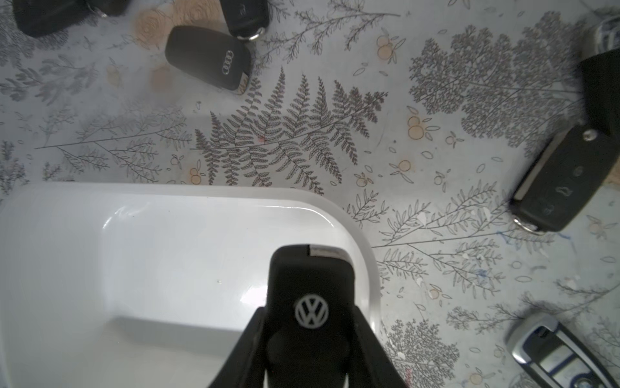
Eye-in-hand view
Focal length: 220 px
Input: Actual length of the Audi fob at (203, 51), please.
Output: 2.6 inches
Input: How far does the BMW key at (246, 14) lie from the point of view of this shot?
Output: 6.2 inches
